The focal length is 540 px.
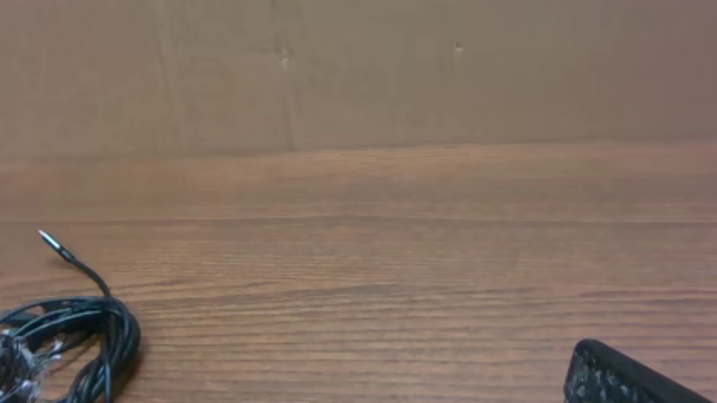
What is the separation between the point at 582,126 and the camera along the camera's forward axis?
2.009 ft

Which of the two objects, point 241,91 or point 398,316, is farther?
point 241,91

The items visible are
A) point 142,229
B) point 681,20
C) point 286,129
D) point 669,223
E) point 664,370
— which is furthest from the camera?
point 286,129

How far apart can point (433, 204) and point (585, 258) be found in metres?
0.140

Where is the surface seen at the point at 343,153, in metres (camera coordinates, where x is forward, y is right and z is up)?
(0.637, -0.019, 0.057)

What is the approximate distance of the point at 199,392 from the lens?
0.336m

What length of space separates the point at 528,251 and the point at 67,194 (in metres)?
0.499

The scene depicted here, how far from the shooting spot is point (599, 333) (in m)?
0.360

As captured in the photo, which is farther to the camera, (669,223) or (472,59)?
(472,59)

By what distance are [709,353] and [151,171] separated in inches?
21.99

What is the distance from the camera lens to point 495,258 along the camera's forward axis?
0.436 metres

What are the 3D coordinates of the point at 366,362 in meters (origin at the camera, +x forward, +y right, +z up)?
(0.349, 0.004, -0.100)

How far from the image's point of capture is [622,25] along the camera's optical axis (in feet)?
1.830

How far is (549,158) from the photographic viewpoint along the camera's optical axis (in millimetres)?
584

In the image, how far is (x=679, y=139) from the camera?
0.596 metres

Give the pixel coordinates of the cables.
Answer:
[74,340]

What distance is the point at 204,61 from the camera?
0.615 metres

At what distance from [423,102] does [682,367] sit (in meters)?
0.366
